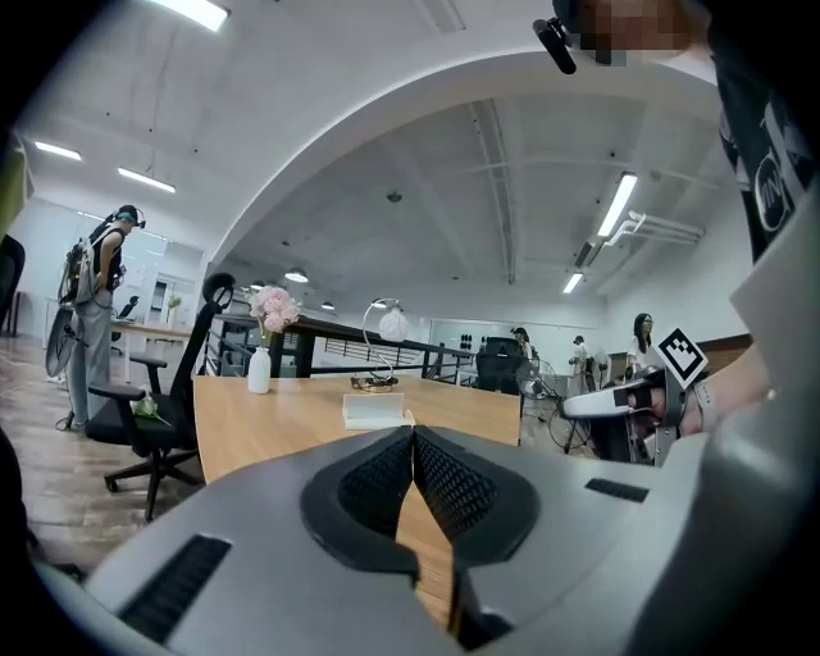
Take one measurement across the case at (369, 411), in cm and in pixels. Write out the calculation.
Actual size ~ 16.4 cm
Opposite edges: (342, 413), (404, 410)
Size in pixels = sqrt((404 - 342)**2 + (413 - 410)**2) = 62 px
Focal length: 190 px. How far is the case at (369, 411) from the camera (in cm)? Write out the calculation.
Distance from the camera = focal length * actual size / size in pixels = 190 * 16.4 / 62 = 50.3 cm
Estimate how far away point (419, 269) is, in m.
5.273
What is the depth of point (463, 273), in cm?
528.5
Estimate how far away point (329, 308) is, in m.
6.002
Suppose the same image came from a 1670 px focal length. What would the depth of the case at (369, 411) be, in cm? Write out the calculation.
Distance from the camera = focal length * actual size / size in pixels = 1670 * 16.4 / 62 = 441.7 cm
